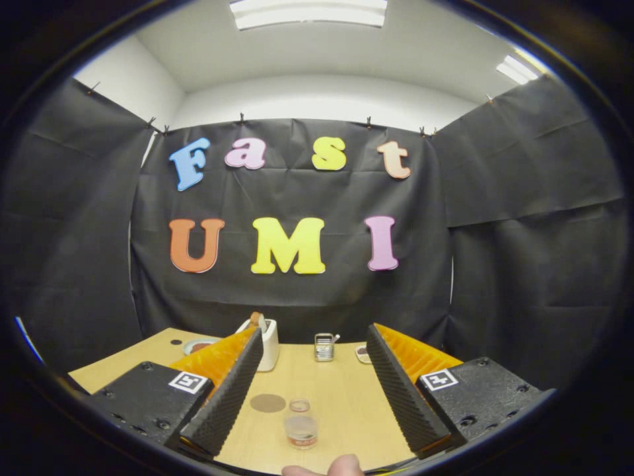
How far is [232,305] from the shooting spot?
89.8 centimetres

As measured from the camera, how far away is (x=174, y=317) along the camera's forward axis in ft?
2.898

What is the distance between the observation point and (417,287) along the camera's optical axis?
954 millimetres

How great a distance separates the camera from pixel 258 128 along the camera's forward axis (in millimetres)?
1165

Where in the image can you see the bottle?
[301, 423]

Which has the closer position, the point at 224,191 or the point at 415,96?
the point at 224,191

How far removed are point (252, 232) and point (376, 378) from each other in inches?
34.10

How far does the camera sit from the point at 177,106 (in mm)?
1379

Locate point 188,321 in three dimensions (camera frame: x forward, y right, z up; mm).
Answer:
(870, -643, -474)

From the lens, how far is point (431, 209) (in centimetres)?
103.7

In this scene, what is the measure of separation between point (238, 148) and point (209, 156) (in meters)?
0.190

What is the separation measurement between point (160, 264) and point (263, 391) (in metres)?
0.913

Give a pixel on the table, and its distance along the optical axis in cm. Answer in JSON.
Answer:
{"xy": [345, 403], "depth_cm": 39.8}

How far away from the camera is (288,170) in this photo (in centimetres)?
108.9

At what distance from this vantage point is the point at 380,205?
1043 mm

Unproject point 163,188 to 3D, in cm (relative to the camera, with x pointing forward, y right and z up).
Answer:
(105.1, -93.3, 35.7)

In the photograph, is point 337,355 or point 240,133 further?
point 240,133

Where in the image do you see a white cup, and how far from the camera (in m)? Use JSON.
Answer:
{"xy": [269, 344], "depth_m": 0.587}

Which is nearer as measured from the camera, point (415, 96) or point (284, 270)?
point (284, 270)

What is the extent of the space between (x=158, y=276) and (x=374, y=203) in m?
1.214

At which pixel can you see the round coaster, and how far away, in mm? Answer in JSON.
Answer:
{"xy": [268, 403], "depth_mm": 391}
